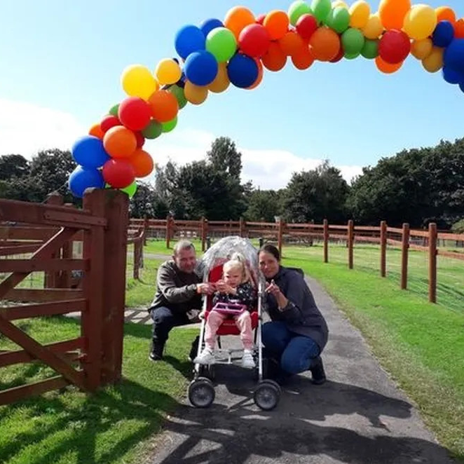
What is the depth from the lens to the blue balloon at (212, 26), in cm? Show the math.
Edges: (201, 31), (220, 20)
True size across the view ≈ 21.3 cm
Size in the image = √((220 − 201)² + (31 − 20)²) = 22 px
Focal length ≈ 560 px
Depth = focal length × true size ÷ size in the image = 560 × 21.3 ÷ 22 = 542.2 cm
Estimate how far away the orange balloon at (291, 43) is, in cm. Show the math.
Edges: (282, 51), (299, 35)
True size across the view ≈ 22.2 cm
Size in the image = √((299 − 282)² + (51 − 35)²) = 23 px
Depth = focal length × true size ÷ size in the image = 560 × 22.2 ÷ 23 = 540.5 cm
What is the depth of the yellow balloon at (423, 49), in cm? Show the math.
Edges: (422, 39), (422, 60)
True size across the view ≈ 19.6 cm
Size in the image = 60 − 39 = 21 px
Depth = focal length × true size ÷ size in the image = 560 × 19.6 ÷ 21 = 522.7 cm
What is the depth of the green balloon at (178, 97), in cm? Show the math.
Edges: (171, 85), (184, 106)
True size across the view ≈ 24.8 cm
Size in the image = √((184 − 171)² + (106 − 85)²) = 25 px
Depth = focal length × true size ÷ size in the image = 560 × 24.8 ÷ 25 = 555.5 cm
